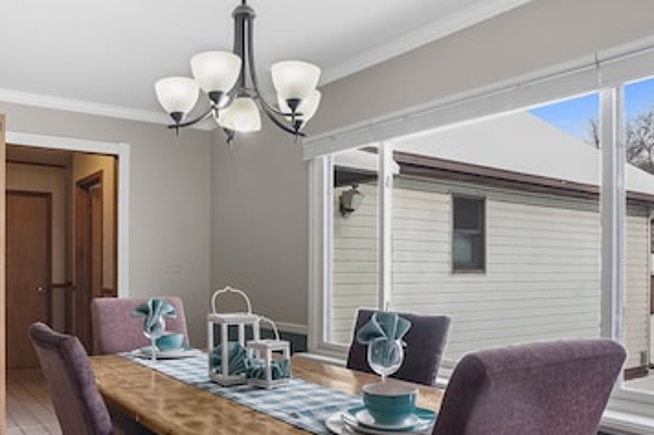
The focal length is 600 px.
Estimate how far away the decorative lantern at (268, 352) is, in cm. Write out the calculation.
Edge pixels: (265, 317), (267, 388)
Actual span ≈ 26.2 cm
Span in the image = √((267 − 265)² + (388 − 317)²) = 71 px
Distance = focal length × actual span ÷ span in the image = 600 × 26.2 ÷ 71 = 221.4 cm
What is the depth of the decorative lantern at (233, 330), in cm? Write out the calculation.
Edge pixels: (228, 286), (228, 385)
Actual span ≈ 37.6 cm
Span in the image = 385 − 286 = 99 px
Distance = focal length × actual span ÷ span in the image = 600 × 37.6 ÷ 99 = 227.9 cm
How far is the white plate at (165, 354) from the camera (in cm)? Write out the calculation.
Edge pixels: (128, 352), (200, 354)
Actual span ≈ 34.7 cm
Span in the image = √((200 − 128)² + (354 − 352)²) = 72 px
Distance = focal length × actual span ÷ span in the image = 600 × 34.7 ÷ 72 = 289.2 cm
